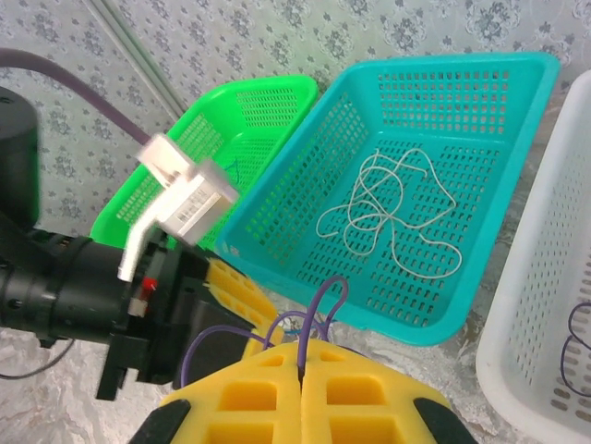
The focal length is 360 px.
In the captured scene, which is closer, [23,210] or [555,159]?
[23,210]

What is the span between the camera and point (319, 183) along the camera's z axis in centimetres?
48.4

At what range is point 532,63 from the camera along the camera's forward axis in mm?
380

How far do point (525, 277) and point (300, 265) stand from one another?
257 mm

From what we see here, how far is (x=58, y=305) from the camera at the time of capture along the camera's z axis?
0.19 metres

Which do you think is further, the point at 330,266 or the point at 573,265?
the point at 330,266

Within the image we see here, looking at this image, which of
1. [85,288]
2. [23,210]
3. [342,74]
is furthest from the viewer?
[342,74]

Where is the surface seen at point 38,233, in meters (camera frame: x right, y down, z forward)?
(-0.140, 0.006, 0.193)

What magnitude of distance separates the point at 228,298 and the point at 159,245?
0.05 metres

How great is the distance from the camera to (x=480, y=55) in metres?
0.42

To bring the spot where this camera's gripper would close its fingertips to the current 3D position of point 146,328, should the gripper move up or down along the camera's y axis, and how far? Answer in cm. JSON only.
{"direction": "down", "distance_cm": 2.1}

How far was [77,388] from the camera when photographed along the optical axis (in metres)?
0.48

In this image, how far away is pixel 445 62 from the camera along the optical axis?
43.2cm

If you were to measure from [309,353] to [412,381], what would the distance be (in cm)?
2.4

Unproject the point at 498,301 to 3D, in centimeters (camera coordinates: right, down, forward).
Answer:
(13.9, 5.4, 24.7)

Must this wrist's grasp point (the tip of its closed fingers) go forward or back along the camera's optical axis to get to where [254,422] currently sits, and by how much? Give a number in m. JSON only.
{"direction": "back", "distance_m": 0.035}

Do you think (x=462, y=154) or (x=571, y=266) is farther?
(x=462, y=154)

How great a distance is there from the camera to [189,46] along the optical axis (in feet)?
2.44

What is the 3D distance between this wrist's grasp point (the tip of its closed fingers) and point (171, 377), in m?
0.14

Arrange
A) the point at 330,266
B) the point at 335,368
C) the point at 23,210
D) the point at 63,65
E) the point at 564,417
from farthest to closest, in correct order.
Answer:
1. the point at 63,65
2. the point at 330,266
3. the point at 564,417
4. the point at 23,210
5. the point at 335,368

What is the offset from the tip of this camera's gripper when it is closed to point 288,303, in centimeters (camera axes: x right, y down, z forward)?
(-1.1, 6.3, 34.5)

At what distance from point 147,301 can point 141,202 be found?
44.1 centimetres

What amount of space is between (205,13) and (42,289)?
0.64 metres

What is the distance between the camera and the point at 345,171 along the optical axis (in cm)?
51.7

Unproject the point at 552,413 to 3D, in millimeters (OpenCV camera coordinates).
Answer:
(198, 147, 276)

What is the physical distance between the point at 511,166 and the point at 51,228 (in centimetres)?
81.4

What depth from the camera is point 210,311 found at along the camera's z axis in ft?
0.64
